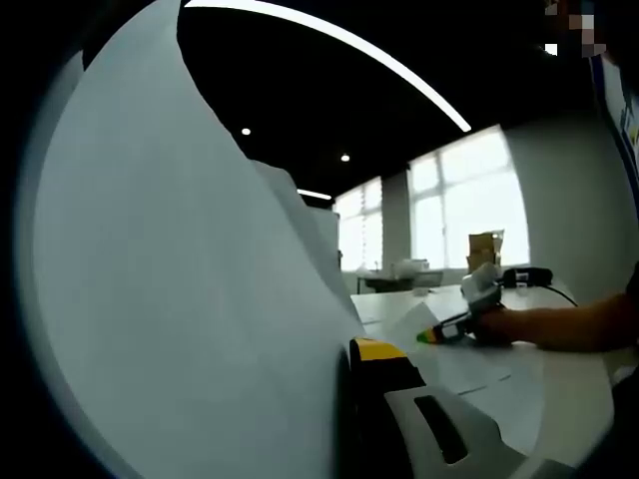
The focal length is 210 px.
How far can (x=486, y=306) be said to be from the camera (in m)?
0.31

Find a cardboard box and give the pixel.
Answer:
(486, 247)

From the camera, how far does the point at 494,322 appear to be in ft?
0.93

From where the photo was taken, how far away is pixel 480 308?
0.32 m

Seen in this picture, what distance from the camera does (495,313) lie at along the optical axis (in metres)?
0.29

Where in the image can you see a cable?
(562, 293)
